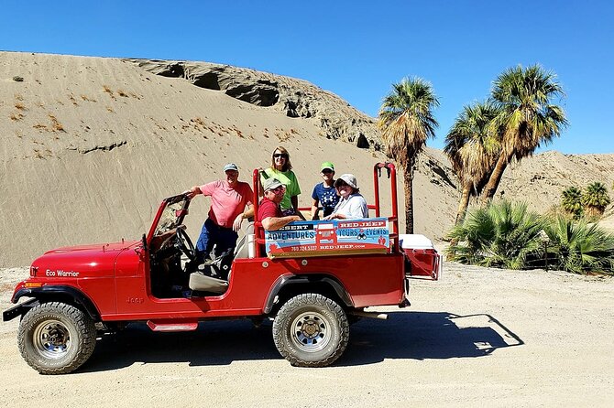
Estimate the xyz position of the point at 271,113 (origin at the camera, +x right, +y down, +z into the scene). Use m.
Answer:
(-2.88, -7.37, 40.09)

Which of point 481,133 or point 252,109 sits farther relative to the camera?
point 252,109

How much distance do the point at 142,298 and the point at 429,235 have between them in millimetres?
26691

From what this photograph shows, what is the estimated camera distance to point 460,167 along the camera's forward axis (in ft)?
73.2

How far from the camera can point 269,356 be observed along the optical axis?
566 cm

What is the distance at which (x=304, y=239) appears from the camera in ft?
16.7

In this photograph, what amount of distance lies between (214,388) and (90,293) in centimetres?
168

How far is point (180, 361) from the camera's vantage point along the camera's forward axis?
554 centimetres

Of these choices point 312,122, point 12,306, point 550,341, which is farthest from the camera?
point 312,122

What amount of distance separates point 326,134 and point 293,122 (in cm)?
293

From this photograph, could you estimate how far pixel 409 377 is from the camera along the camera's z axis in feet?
16.2

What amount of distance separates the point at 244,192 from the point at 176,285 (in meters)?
1.46

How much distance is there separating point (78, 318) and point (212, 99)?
113 ft

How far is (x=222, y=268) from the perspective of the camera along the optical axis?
5.66 m

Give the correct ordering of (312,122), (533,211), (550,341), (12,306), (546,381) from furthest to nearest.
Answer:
(312,122) → (533,211) → (12,306) → (550,341) → (546,381)

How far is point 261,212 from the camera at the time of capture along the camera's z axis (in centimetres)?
519

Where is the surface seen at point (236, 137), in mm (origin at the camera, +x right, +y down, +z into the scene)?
(-4812, -4560, 33719)

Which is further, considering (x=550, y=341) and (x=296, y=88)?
(x=296, y=88)

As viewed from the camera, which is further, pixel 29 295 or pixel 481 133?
pixel 481 133

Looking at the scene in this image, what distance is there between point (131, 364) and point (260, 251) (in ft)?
6.39

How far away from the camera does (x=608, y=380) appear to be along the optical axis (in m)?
4.76

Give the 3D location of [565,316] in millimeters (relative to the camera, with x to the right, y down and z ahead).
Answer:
(3851, 1670, 7309)

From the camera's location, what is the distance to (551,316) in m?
7.25
